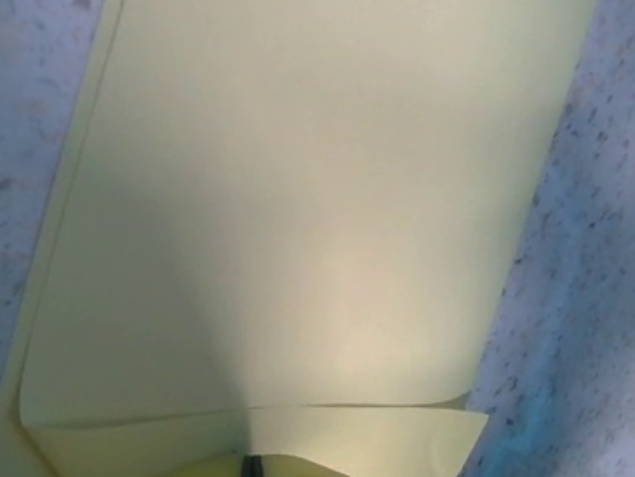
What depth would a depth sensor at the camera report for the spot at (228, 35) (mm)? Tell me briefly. The spot at (228, 35) sits about 72 millimeters away.
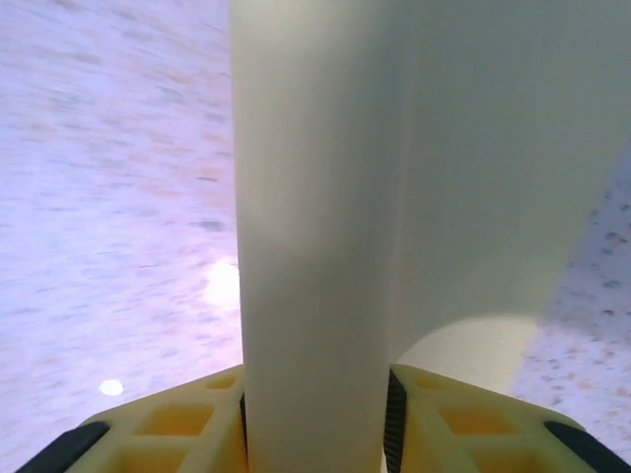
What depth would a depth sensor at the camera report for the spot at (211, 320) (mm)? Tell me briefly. The spot at (211, 320) sits about 145 millimeters away.
